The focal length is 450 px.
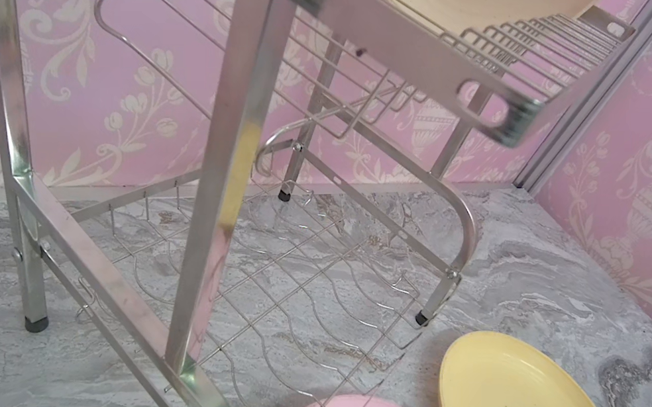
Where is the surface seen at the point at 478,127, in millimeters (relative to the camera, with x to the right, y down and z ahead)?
(36, -17, 106)

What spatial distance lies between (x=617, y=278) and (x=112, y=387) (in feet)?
2.701

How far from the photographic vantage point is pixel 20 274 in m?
0.322

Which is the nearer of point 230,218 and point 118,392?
point 230,218

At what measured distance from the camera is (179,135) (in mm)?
521

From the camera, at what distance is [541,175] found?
0.896 m

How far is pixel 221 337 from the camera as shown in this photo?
41.3 cm

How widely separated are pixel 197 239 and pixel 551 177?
0.885 metres

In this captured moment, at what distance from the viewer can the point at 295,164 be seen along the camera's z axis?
558 mm

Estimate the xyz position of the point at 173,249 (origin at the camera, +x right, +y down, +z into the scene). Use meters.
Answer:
(-0.160, 0.046, 0.468)

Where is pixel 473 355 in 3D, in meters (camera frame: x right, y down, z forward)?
(0.162, 0.157, 0.485)

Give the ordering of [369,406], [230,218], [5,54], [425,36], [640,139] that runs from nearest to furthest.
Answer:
1. [425,36]
2. [230,218]
3. [5,54]
4. [369,406]
5. [640,139]

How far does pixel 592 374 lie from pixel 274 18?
61.0 centimetres

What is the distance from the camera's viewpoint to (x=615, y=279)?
2.612 ft

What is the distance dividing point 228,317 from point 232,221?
28.9 centimetres

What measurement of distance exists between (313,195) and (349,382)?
267 millimetres

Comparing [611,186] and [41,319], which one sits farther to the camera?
[611,186]

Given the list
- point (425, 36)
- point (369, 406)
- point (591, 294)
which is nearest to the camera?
point (425, 36)

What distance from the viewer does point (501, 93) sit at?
10.0 centimetres

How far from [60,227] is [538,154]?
33.78 inches

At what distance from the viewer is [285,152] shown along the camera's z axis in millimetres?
561

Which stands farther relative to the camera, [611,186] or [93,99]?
[611,186]

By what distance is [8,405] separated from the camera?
312 mm
